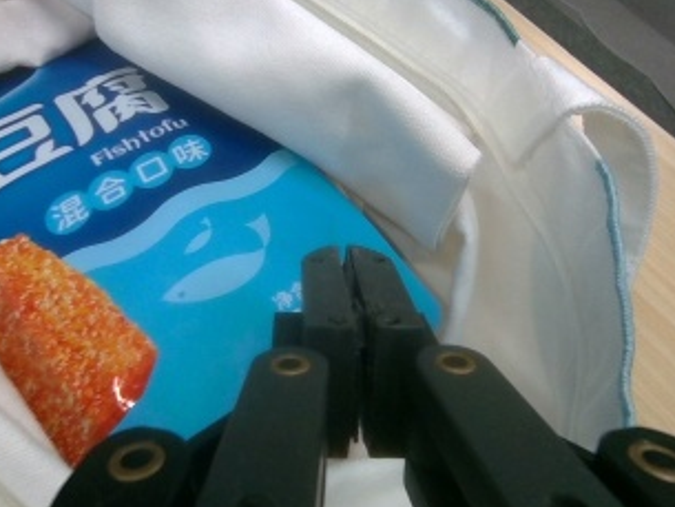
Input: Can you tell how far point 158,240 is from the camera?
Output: 14.9 cm
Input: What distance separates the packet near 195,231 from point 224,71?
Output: 5.5 cm
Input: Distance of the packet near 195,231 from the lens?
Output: 15.2 cm
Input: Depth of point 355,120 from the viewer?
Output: 15.4 cm
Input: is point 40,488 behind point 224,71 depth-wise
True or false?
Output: false
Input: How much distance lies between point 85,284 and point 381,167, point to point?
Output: 10.0 cm
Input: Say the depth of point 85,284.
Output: 13.9 cm
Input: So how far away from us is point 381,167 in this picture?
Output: 16.0 cm
